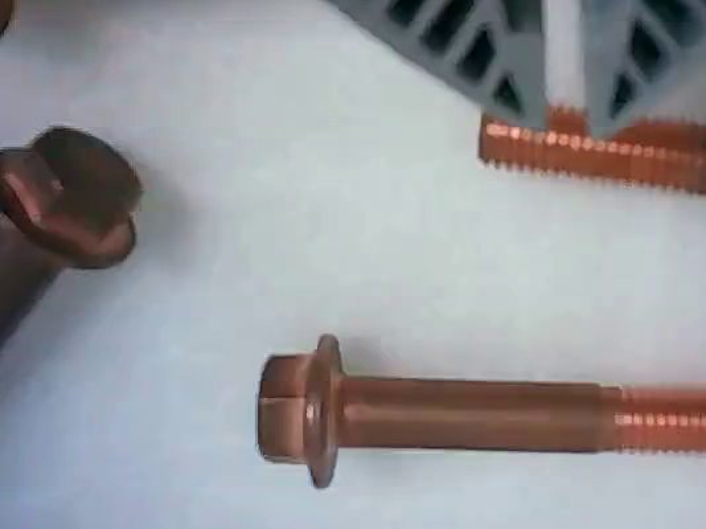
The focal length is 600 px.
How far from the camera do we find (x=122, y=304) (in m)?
0.17

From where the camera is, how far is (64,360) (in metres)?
0.17

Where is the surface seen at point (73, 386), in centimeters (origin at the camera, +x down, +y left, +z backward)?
(3.3, 7.6, -16.8)

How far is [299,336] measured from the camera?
0.553 ft

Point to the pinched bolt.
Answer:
(672, 162)

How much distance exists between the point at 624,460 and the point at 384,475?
6.2cm

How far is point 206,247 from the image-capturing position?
17.5 cm

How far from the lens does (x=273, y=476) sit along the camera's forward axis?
0.16m

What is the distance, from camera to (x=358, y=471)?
0.16m

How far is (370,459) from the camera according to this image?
0.516ft

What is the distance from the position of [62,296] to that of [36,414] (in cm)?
3.2

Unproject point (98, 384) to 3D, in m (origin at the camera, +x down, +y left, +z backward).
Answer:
(0.033, 0.069, -0.168)

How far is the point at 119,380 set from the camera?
16.8cm
